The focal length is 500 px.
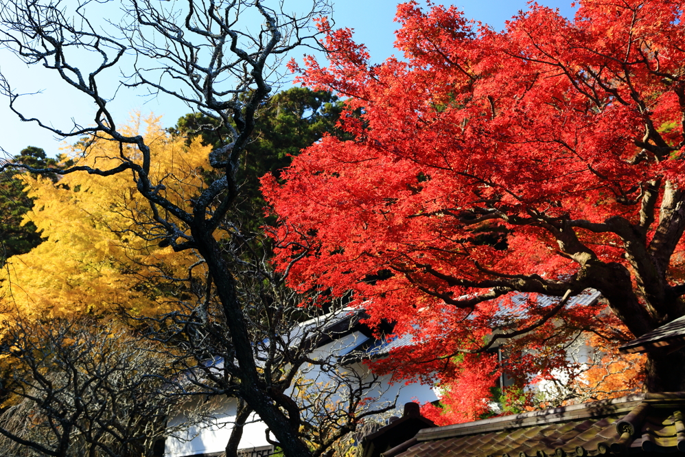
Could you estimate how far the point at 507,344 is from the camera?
987 centimetres

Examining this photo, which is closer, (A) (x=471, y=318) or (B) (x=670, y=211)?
(B) (x=670, y=211)

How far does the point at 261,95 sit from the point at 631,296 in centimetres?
583

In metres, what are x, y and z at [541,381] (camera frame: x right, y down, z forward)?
(5.51, 4.25, 13.75)

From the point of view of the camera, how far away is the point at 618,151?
6820 millimetres

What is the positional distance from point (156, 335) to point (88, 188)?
1173 cm

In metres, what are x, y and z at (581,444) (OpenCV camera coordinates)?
(1.98, 1.79, 4.11)

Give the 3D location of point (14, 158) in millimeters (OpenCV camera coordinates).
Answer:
(-2576, -548, 3880)

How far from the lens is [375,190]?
347 inches

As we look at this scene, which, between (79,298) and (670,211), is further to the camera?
(79,298)

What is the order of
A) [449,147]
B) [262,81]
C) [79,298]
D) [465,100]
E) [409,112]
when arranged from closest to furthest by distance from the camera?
[262,81] → [449,147] → [409,112] → [465,100] → [79,298]

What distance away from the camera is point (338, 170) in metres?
9.24

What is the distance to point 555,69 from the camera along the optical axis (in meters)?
9.35

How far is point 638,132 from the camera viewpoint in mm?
7564

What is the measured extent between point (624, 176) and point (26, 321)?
14.2 meters

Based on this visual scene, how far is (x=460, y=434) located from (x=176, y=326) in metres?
6.19

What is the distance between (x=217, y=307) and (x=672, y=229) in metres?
8.37

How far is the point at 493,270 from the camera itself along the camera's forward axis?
9427mm

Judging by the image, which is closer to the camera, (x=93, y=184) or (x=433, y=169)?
(x=433, y=169)

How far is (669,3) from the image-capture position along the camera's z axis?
7.44 m

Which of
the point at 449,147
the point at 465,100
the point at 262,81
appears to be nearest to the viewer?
the point at 262,81

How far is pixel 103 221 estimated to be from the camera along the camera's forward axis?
18.3 metres

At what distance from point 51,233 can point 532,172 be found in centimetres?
1760
